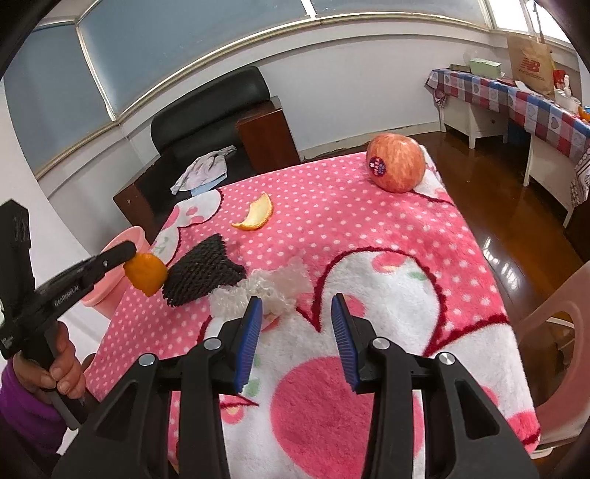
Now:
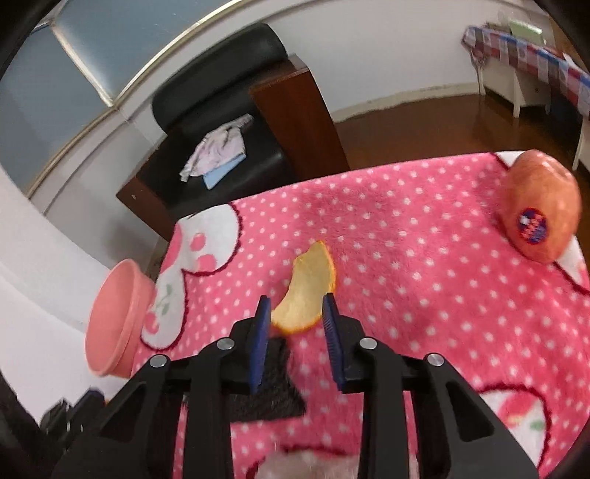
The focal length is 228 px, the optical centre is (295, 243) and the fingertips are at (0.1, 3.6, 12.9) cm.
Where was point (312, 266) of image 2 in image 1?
[259, 205]
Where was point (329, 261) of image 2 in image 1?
[269, 202]
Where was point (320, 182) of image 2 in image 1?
[272, 173]
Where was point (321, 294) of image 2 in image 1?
[263, 215]
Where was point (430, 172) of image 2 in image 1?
[334, 162]
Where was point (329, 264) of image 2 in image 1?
[269, 203]
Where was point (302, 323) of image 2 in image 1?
[249, 226]
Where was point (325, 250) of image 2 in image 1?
[268, 198]
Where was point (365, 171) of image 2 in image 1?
[298, 166]
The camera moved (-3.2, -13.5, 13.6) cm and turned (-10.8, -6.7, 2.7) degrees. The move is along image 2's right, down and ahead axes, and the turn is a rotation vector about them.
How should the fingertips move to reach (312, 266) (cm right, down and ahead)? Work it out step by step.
Same point in image 1: (259, 205)
Lens distortion: small
With the camera's turn undone = (259, 205) rotated by (10.8, 6.7, -2.7) degrees = (282, 161)
Disparity in y = 161 − 266 = -105 px
Pixels from centre = 161 − 243 = -82 px
Depth = (focal length × move down − pixels from centre × move ahead) / disparity = (228 × (-13.5) − (-82) × 13.6) / (-105) = (-3078 − (-1115.2)) / (-105) = -1962.8 / (-105) = 18.7 cm
Right of the camera = (x − centre x) × depth / focal length = (312 − 295) × 18.7 / 228 = 1.4 cm
Down from the camera = (y − centre y) × depth / focal length = (266 − 243) × 18.7 / 228 = 1.9 cm
From the fingertips = (right, down, depth) − fingertips = (1.4, 1.9, 18.7) − (0.1, 3.6, 12.9) = (1.3, -1.7, 5.8) cm
Between the fingers? no
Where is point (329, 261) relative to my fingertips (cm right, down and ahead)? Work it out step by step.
Same point in image 1: (269, 202)
Lens distortion: small
With the camera's turn undone = (269, 202) rotated by (10.8, 6.7, -2.7) degrees = (292, 157)
Disparity in y = 157 − 261 = -104 px
Pixels from centre = 157 − 243 = -86 px
Depth = (focal length × move down − pixels from centre × move ahead) / disparity = (228 × (-13.5) − (-86) × 13.6) / (-104) = (-3078 − (-1169.6)) / (-104) = -1908.4 / (-104) = 18.4 cm
Right of the camera = (x − centre x) × depth / focal length = (329 − 295) × 18.4 / 228 = 2.7 cm
Down from the camera = (y − centre y) × depth / focal length = (261 − 243) × 18.4 / 228 = 1.5 cm
From the fingertips = (right, down, depth) − fingertips = (2.7, 1.5, 18.4) − (0.1, 3.6, 12.9) = (2.6, -2.1, 5.5) cm
Between the fingers? no
